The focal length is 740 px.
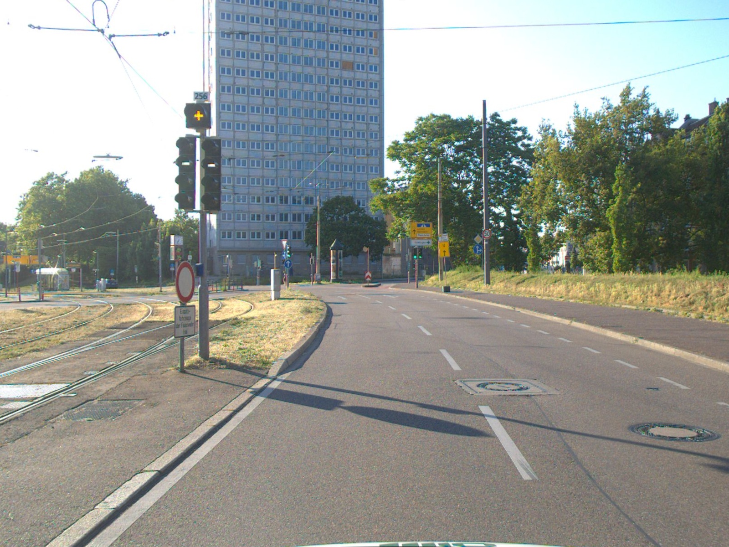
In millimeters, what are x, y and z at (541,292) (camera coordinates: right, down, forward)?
(8534, 866, 35059)

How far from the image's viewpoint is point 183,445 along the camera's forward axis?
21.3ft

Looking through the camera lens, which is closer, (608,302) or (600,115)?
(608,302)

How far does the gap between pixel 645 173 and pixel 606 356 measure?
33003mm

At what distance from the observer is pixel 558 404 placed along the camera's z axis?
8.53 m

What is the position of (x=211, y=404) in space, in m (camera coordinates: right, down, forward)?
(-1.77, 1.44, 8.61)

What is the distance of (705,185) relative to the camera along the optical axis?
45146 millimetres

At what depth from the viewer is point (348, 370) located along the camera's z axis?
11.5 meters

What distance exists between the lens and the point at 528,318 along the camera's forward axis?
2333cm

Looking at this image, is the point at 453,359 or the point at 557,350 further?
the point at 557,350

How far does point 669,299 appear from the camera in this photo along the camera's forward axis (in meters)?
23.8

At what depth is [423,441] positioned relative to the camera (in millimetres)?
6846

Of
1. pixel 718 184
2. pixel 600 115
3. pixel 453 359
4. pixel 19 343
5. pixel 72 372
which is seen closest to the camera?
pixel 72 372

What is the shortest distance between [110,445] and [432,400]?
3.76 m

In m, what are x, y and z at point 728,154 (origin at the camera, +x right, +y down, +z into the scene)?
(20.64, -6.43, 40.78)

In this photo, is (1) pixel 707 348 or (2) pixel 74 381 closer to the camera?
(2) pixel 74 381

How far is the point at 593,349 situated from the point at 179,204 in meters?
8.29

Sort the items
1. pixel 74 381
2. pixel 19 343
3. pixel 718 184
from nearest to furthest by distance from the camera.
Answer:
pixel 74 381 → pixel 19 343 → pixel 718 184

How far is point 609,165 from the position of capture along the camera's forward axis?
44.3 meters

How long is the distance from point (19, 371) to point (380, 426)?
6.88m

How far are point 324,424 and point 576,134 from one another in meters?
43.8

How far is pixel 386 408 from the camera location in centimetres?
836

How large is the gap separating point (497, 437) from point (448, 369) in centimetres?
462
